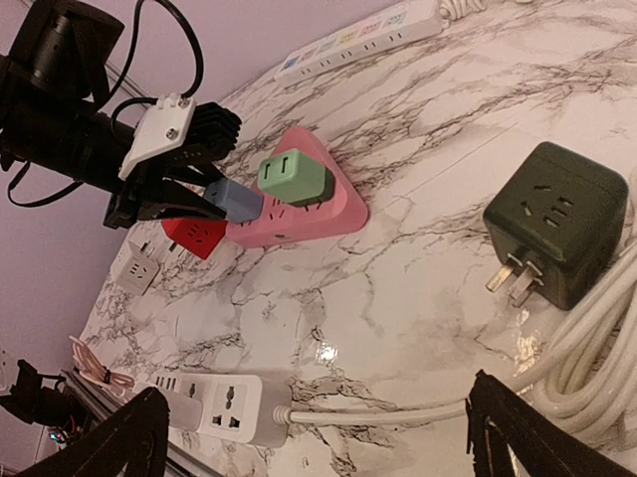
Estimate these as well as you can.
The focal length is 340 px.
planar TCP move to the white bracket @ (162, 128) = Left by 9.6 cm, up by 6.2 cm.
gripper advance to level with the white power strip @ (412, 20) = 38.5 cm.
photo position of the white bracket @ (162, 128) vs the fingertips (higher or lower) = Higher.
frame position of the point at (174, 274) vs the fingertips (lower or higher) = Higher.
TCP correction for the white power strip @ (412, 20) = Right by 13.0 cm, up by 17.5 cm.
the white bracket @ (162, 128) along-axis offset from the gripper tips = 15.1 cm.
